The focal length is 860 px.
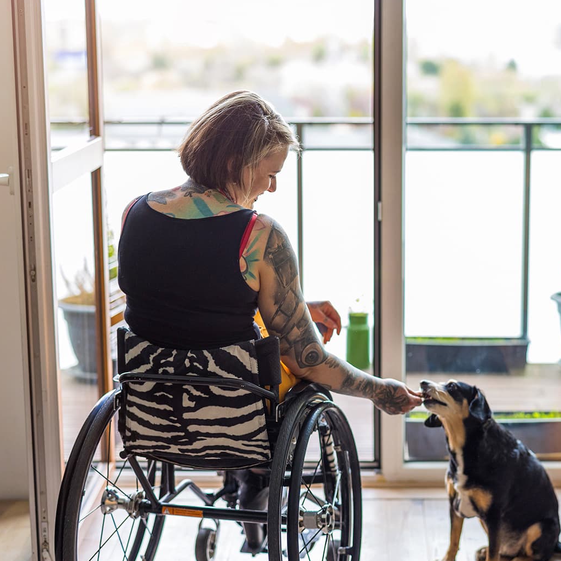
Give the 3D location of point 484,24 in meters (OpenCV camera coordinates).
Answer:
(0.66, -0.83, 2.79)

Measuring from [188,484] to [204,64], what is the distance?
11431 millimetres

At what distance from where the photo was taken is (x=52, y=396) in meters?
2.15

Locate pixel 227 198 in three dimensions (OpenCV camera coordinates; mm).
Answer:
(-110, -171, 1805)

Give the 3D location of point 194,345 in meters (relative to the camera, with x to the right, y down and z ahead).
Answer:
(-0.17, 0.13, 1.75)

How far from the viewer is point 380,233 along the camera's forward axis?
277cm

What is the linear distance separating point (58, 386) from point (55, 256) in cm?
33

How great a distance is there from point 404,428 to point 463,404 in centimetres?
81

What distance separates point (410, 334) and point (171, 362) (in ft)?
4.48

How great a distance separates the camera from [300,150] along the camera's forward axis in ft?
6.58

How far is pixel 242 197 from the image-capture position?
1879 millimetres

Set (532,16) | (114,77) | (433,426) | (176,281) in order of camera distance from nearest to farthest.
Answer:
(176,281) → (433,426) → (532,16) → (114,77)

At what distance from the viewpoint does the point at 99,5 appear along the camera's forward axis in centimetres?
268

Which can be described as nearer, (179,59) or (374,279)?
(374,279)

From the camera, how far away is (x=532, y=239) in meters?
2.90

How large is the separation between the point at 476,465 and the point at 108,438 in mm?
1081

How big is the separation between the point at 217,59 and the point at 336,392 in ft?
38.4

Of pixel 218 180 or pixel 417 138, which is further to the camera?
pixel 417 138

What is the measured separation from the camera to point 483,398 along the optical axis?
2.13m

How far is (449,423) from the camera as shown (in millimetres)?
2145

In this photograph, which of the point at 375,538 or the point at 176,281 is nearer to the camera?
the point at 176,281

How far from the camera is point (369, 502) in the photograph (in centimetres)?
276

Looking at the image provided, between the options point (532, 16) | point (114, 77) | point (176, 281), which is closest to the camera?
point (176, 281)
